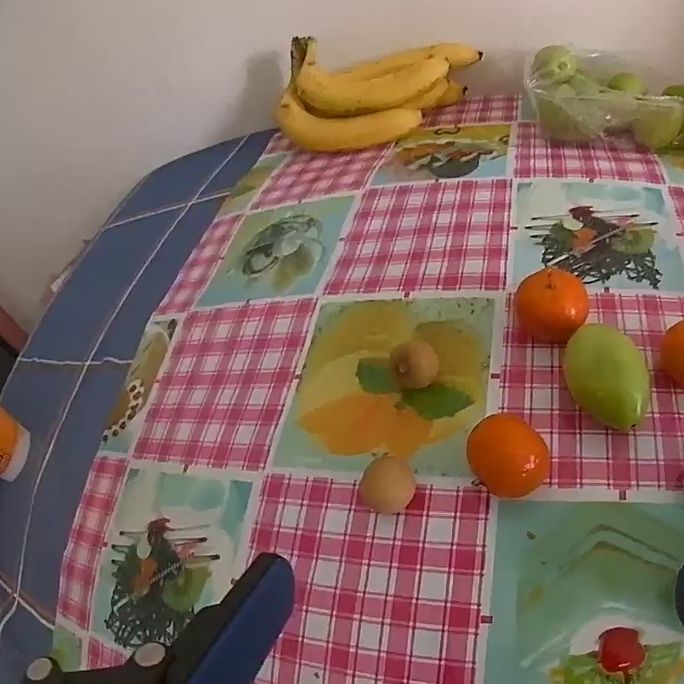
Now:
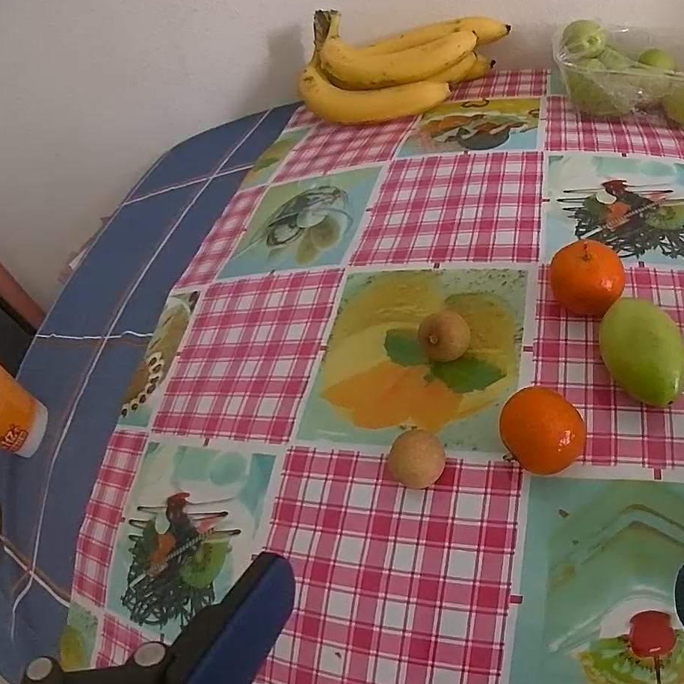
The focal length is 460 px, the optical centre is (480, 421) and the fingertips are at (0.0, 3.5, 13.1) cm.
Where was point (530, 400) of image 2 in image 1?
[496, 427]
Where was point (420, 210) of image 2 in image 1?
[391, 239]
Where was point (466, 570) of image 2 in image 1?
[437, 592]
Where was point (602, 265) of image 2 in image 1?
[566, 293]
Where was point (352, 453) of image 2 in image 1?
[326, 479]
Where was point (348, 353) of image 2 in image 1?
[322, 381]
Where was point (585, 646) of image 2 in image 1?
[556, 662]
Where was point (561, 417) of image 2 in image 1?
[526, 443]
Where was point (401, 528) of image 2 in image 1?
[375, 551]
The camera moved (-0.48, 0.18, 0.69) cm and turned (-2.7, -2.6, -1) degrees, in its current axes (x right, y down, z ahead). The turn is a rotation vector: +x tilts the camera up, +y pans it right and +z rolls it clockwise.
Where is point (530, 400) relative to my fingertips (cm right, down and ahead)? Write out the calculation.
Match in image 1: (496, 427)
Lens distortion: small
Without the rotation = (496, 427) rotated by (2.7, 2.6, 1) degrees = (517, 406)
Parallax in x = 517 - 530 = -13 px
Pixels from centre = 517 - 480 = 37 px
Depth = (focal length · move right - pixels from centre · move ahead) / parallax = (460 · (-0.48) - 37 · 0.69) / (-13) = (-220.8 - 25.53) / (-13) = -246.33 / (-13) = 18.9 cm
Right of the camera = (x - centre x) · depth / focal length = (530 - 480) · 18.9 / 460 = 2.1 cm
Down from the camera = (y - centre y) · depth / focal length = (400 - 421) · 18.9 / 460 = -0.9 cm
Offset = (right, down, depth) - fingertips = (2.1, -0.9, 18.9) - (0.0, 3.5, 13.1) = (2.1, -4.4, 5.8) cm
Between the fingers? no
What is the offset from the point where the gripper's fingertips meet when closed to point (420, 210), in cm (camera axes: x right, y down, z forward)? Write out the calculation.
Match in image 1: (391, 239)
Lens distortion: too large to triangulate
Estimated depth ≈ 29.3 cm
Right of the camera ≈ -4.2 cm
Down from the camera ≈ -14.6 cm
Offset = (right, down, depth) - fingertips = (-4.2, -14.6, 29.3) - (0.0, 3.5, 13.1) = (-4.2, -18.1, 16.2) cm
Between the fingers? no
